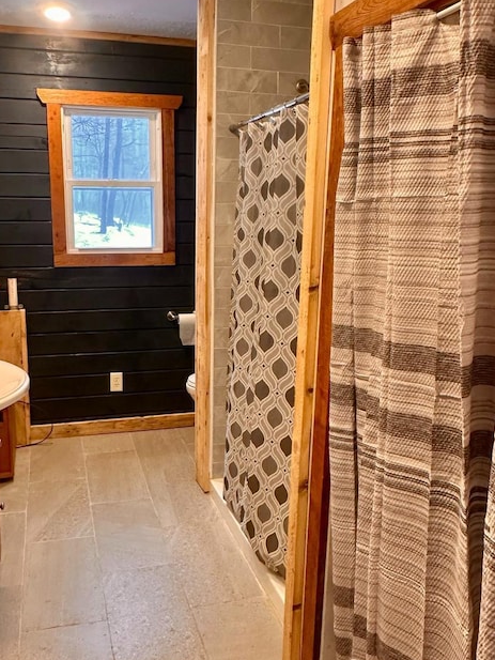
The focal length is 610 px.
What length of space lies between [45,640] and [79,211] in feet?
7.95

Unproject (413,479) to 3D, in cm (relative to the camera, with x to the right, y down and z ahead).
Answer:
(29, 27, 109)

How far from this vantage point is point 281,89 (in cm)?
293

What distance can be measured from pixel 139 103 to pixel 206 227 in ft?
3.63

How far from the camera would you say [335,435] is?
1307 millimetres

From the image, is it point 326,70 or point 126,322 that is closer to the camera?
point 326,70

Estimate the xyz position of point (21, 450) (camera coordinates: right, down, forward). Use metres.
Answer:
(-1.35, 0.72, 3.60)

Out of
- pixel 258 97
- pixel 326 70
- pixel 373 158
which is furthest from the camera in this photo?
pixel 258 97

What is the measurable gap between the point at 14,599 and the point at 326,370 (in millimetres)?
1658

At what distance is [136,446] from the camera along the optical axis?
147 inches

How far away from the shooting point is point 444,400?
1.02 metres

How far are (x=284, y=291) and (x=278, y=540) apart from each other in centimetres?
94

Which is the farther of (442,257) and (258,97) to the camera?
(258,97)

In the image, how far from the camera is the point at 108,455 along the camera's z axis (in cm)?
359

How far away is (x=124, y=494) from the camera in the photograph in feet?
10.2

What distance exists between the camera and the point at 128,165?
371 cm

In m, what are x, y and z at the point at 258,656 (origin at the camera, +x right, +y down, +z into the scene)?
(0.04, 1.10, 2.04)

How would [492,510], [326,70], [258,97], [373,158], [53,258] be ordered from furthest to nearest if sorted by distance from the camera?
[53,258]
[258,97]
[326,70]
[373,158]
[492,510]

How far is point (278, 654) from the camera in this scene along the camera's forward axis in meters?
2.06

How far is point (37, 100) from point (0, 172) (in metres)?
0.46

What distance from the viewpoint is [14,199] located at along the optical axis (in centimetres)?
349

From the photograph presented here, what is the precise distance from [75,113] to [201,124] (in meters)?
1.05

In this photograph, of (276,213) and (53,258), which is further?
(53,258)
